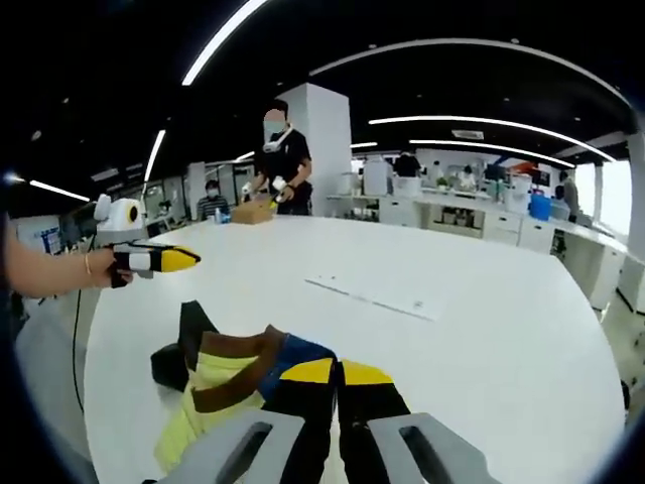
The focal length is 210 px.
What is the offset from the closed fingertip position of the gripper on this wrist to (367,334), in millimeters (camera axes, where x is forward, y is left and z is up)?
(184, -42, -59)

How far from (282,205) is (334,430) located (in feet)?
4.91

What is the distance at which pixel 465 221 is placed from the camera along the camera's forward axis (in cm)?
376.3

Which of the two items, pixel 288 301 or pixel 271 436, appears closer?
pixel 271 436

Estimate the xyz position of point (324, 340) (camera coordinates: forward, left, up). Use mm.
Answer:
(305, 13, -121)

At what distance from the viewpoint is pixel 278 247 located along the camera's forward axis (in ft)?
2.41

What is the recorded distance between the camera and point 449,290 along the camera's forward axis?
1.329ft

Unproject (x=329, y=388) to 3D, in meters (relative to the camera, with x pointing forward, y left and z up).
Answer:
(0.077, 0.002, -0.053)

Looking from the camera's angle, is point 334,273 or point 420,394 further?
point 334,273

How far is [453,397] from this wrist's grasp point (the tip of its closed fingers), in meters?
0.18

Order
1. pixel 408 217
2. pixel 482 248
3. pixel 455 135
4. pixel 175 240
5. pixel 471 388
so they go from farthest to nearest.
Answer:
pixel 455 135 → pixel 408 217 → pixel 175 240 → pixel 482 248 → pixel 471 388

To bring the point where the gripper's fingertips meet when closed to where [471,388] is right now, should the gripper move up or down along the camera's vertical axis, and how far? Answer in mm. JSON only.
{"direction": "down", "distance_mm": 104}

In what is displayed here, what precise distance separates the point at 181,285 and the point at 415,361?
1.895 feet

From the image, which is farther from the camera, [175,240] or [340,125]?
[340,125]

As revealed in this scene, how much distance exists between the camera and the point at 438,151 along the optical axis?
479.9 cm

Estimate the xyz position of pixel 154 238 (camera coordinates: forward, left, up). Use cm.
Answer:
(117.3, 132.1, 15.9)

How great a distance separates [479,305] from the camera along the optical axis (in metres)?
0.34

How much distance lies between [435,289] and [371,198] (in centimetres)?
200.6

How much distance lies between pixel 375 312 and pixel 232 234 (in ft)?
2.90

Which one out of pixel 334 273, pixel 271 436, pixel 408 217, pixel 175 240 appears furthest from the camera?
pixel 408 217

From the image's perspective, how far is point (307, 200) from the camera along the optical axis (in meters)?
1.56

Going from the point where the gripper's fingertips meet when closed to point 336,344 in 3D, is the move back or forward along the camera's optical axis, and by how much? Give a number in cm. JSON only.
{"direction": "forward", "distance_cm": 16.8}

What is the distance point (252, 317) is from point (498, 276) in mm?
588

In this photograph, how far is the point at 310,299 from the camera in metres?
0.41

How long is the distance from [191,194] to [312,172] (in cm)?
388.3

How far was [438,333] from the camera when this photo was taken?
0.966 ft

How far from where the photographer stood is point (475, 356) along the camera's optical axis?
23.3cm
